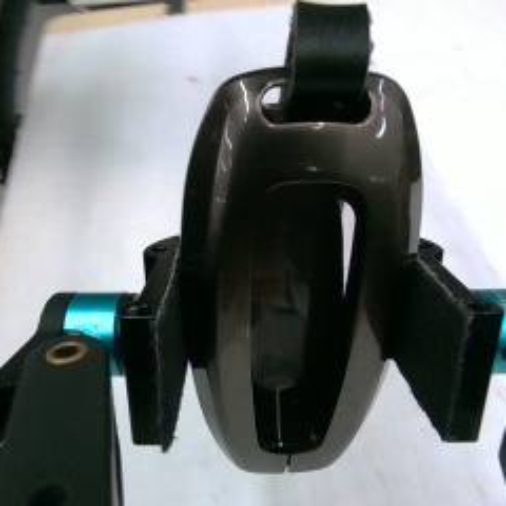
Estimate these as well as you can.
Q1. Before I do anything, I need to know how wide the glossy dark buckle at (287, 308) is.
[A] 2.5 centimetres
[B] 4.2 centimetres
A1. B

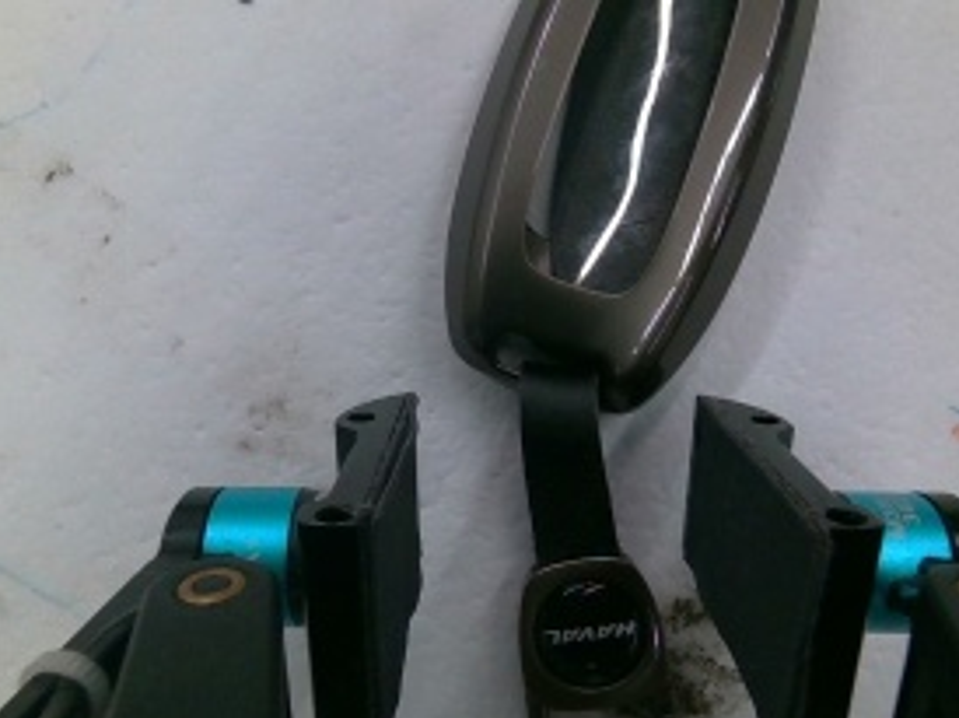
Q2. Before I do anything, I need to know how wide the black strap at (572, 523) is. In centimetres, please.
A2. 1.0 centimetres.

